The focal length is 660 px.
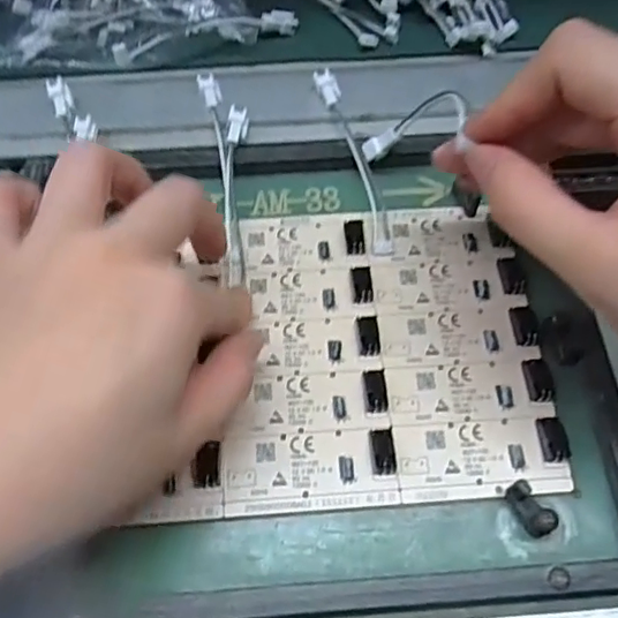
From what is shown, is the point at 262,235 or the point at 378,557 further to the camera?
the point at 262,235

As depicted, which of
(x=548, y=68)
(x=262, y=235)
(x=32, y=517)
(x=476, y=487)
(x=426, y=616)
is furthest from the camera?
(x=262, y=235)

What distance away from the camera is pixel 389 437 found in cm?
24.9

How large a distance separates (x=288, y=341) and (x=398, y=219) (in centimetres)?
7.8

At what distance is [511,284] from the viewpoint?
0.283m

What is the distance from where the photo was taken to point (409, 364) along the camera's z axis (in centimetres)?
26.7

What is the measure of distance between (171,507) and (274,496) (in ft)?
0.125

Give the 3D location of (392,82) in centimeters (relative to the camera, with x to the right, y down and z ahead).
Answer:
(4.4, -11.9, 34.7)

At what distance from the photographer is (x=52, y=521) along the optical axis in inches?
6.84

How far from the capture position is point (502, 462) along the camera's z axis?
0.249m

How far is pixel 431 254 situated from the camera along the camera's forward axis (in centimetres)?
29.1

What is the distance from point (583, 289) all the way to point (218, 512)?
147 mm

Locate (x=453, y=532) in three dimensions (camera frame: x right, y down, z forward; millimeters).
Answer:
(52, 81, 239)

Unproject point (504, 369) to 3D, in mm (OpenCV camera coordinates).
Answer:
(79, 24, 266)

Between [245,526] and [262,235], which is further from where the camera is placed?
[262,235]

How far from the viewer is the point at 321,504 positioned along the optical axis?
0.242 m

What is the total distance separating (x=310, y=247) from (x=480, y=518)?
5.17 inches

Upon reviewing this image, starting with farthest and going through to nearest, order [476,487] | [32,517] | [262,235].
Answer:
[262,235]
[476,487]
[32,517]

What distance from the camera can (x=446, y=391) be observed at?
26.3cm

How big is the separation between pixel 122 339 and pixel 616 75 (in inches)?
5.96

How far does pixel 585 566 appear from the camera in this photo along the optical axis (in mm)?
223

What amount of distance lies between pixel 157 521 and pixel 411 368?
0.371 ft

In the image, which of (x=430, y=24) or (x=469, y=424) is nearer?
(x=469, y=424)
